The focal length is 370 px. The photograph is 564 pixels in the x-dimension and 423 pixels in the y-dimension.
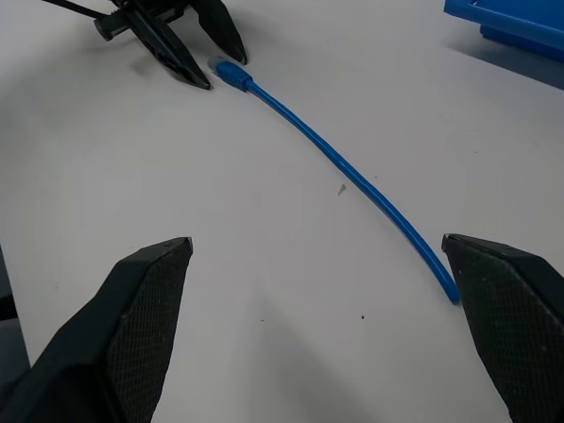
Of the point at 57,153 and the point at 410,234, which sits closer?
the point at 410,234

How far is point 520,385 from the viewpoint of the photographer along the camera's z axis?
69 millimetres

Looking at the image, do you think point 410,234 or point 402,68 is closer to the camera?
point 410,234

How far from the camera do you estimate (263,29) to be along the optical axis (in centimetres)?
28.3

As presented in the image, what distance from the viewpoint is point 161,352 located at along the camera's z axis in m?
0.076

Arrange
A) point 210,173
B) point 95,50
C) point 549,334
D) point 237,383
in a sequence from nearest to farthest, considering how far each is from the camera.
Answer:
point 549,334
point 237,383
point 210,173
point 95,50

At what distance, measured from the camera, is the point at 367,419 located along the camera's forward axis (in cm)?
13.4

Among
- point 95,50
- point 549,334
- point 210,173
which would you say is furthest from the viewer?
point 95,50

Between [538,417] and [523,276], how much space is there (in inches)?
0.97

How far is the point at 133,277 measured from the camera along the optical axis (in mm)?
71

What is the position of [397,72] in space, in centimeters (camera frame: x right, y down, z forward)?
(7.3, -8.8, 23.5)

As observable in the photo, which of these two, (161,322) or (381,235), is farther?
(381,235)

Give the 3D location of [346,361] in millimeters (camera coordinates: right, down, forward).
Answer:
(26, 60, 149)

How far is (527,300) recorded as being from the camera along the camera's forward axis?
68mm

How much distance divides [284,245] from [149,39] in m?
0.179

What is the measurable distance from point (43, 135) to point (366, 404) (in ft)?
0.888

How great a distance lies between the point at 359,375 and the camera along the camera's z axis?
0.144 metres

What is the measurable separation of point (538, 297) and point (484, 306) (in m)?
0.017

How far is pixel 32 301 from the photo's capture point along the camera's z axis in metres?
0.192

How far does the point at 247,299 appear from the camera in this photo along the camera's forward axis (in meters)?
0.170

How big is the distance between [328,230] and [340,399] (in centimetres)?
7.5

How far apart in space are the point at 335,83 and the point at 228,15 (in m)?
0.094

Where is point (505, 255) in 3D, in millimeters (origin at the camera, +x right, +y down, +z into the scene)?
(47, 9, 77)
